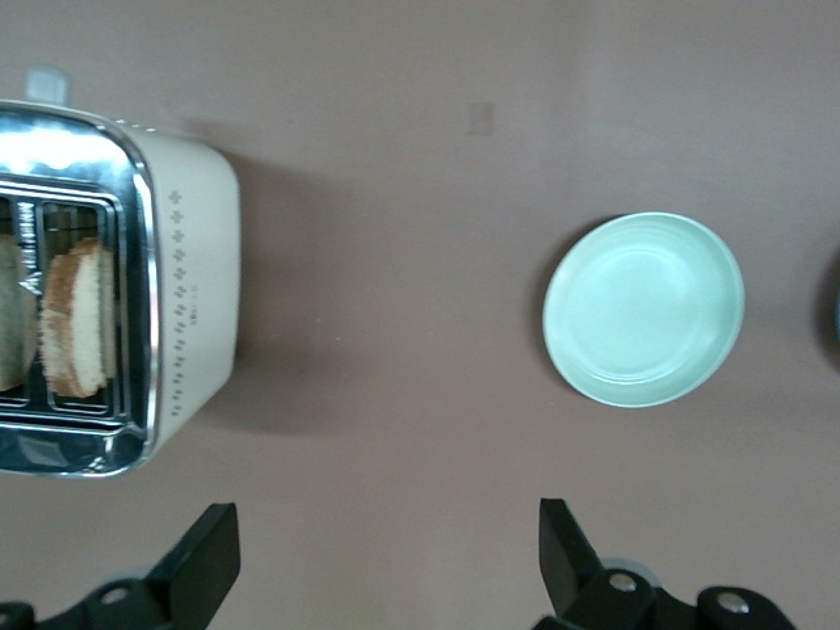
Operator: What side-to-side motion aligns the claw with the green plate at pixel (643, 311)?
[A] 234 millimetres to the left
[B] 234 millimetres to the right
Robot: [B]
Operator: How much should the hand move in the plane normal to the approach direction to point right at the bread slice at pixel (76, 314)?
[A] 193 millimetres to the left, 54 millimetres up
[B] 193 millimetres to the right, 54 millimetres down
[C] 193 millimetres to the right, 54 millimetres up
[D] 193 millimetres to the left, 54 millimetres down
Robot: [A]
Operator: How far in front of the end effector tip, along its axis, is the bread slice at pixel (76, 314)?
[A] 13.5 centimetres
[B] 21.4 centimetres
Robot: [A]
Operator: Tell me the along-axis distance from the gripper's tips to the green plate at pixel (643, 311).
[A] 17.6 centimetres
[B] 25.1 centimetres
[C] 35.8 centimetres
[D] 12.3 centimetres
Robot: [C]
